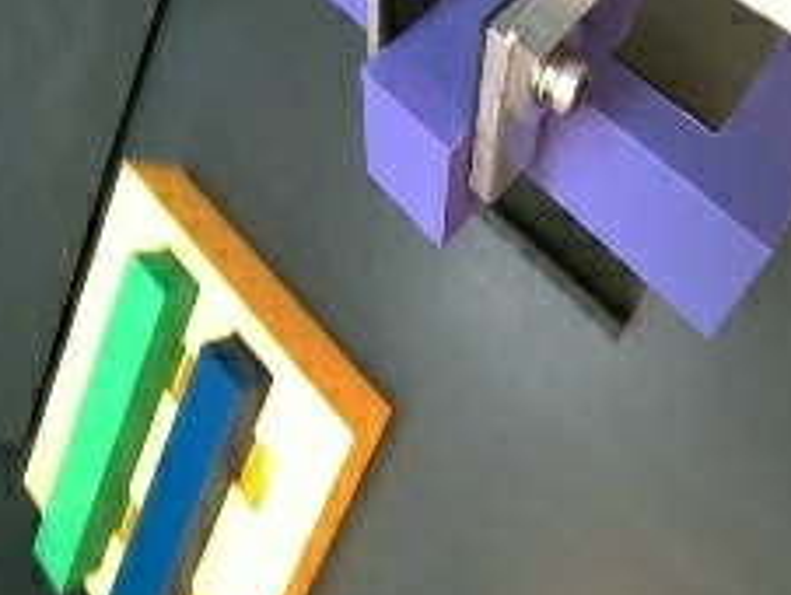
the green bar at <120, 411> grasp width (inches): 1.8
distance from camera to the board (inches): 13.0
